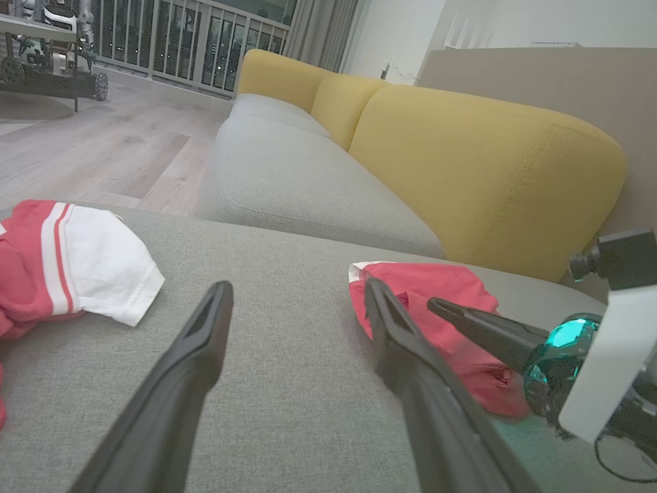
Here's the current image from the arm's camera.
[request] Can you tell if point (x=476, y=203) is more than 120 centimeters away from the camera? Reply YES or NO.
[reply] NO
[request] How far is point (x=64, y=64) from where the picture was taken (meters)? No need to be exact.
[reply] It's about 2.05 meters away.
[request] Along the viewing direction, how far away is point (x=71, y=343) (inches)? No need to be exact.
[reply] That's 9 inches.
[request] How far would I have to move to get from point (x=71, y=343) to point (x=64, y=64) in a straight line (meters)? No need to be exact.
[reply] Around 2.79 meters, point to point.
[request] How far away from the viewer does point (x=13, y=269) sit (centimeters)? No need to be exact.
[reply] It's roughly 21 centimeters from the lens.
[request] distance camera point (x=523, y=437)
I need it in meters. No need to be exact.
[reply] It's about 0.29 meters away.
